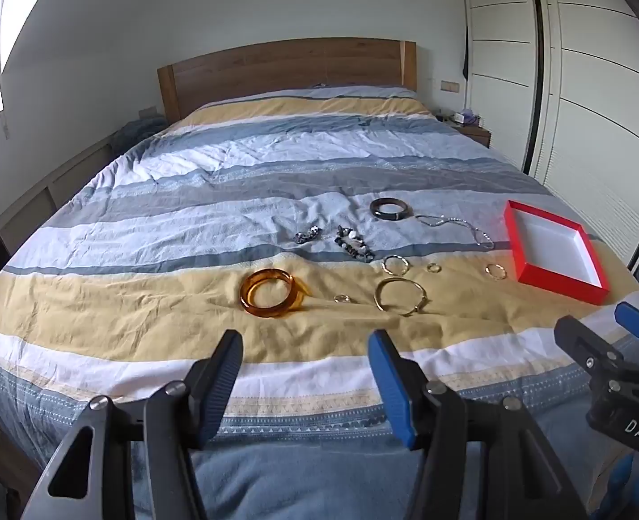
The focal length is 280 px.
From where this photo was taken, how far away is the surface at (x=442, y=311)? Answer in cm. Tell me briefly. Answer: About 31.8 centimetres from the camera.
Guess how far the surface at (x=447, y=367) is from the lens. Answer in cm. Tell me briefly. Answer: Around 24.6 centimetres.
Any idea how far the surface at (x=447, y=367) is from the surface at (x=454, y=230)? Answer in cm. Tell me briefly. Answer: approx 28.0 centimetres
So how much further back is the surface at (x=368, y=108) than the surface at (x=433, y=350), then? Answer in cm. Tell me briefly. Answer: The gap is 106.9 centimetres.
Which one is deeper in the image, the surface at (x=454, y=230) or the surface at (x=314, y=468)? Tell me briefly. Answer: That would be the surface at (x=454, y=230).
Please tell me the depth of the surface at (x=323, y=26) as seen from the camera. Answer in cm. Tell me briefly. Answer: Close to 136.8 centimetres.
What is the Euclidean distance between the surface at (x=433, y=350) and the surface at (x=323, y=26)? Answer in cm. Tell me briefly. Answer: Just about 200.7 centimetres.
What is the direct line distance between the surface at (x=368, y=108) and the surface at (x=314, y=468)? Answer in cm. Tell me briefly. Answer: 157.5 centimetres
